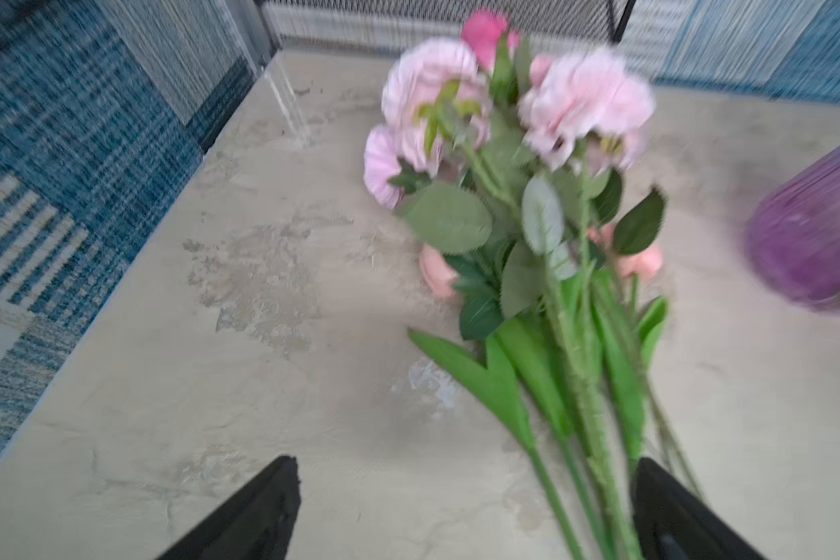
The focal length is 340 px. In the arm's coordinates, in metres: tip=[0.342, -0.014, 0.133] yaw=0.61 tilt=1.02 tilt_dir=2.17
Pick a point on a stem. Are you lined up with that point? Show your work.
Stem: pixel (533, 453)
Going straight down, the gripper lands at: (463, 492)
Offset right in the image: about 0.042 m
Offset up in the image: about 0.020 m
Image right, in the arm's axes = (cos(yaw), sin(yaw)) = (cos(0.61), sin(0.61)) = (0.820, 0.573)
Image up, in the arm's axes = (-sin(yaw), cos(yaw)) = (-0.573, 0.820)
Move = offset right * image right + offset up * image up = 0.042 * (0.820, 0.573) + 0.020 * (-0.573, 0.820) = (0.023, 0.040) m
New position = tip + move = (0.342, -0.014) + (0.023, 0.040) = (0.365, 0.026) m
Length of the move = sqrt(0.023^2 + 0.040^2) = 0.046 m
Lined up (within 0.02 m)? 0.046 >= 0.02, so no
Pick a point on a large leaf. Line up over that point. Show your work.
Large leaf: pixel (449, 217)
Going straight down, the gripper lands at: (463, 492)
Offset right in the image: about -0.011 m
Offset up in the image: about 0.148 m
Image right, in the arm's axes = (cos(yaw), sin(yaw)) = (cos(0.61), sin(0.61)) = (0.820, 0.573)
Image up, in the arm's axes = (-sin(yaw), cos(yaw)) = (-0.573, 0.820)
Move = offset right * image right + offset up * image up = -0.011 * (0.820, 0.573) + 0.148 * (-0.573, 0.820) = (-0.094, 0.115) m
New position = tip + move = (0.342, -0.014) + (-0.094, 0.115) = (0.248, 0.101) m
Length of the move = sqrt((-0.094)^2 + 0.115^2) = 0.149 m
Lined up before moving (within 0.02 m)? 0.149 >= 0.02, so no
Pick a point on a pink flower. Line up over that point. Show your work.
Pink flower: pixel (486, 25)
Going straight down, the gripper lands at: (463, 492)
Offset right in the image: about 0.012 m
Offset up in the image: about 0.242 m
Image right, in the arm's axes = (cos(yaw), sin(yaw)) = (cos(0.61), sin(0.61)) = (0.820, 0.573)
Image up, in the arm's axes = (-sin(yaw), cos(yaw)) = (-0.573, 0.820)
Move = offset right * image right + offset up * image up = 0.012 * (0.820, 0.573) + 0.242 * (-0.573, 0.820) = (-0.129, 0.205) m
New position = tip + move = (0.342, -0.014) + (-0.129, 0.205) = (0.213, 0.191) m
Length of the move = sqrt((-0.129)^2 + 0.205^2) = 0.242 m
Lined up before moving (within 0.02 m)? 0.242 >= 0.02, so no
